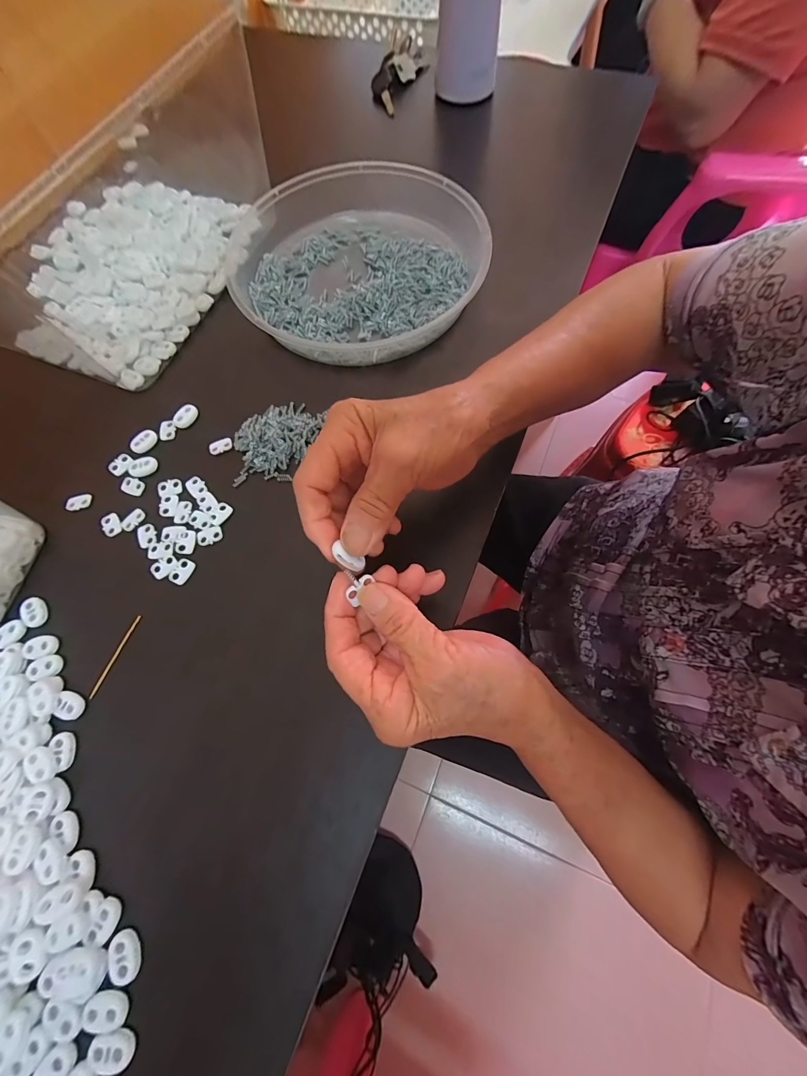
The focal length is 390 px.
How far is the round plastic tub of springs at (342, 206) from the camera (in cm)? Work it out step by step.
Edge pixels: (230, 255), (491, 255)
Real size ~ 24.7 cm
Apparent size = 491 - 230 = 261 px
Depth = focal length * real size / apparent size = 390 * 24.7 / 261 = 36.9 cm
